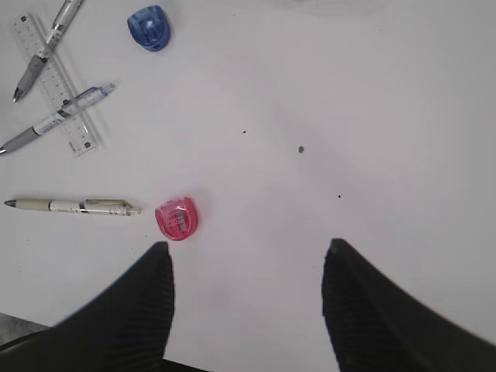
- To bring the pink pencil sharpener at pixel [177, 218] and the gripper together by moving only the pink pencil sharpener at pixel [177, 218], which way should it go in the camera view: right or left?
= right
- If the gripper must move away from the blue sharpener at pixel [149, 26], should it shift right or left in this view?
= right
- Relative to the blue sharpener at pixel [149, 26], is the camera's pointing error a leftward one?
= no
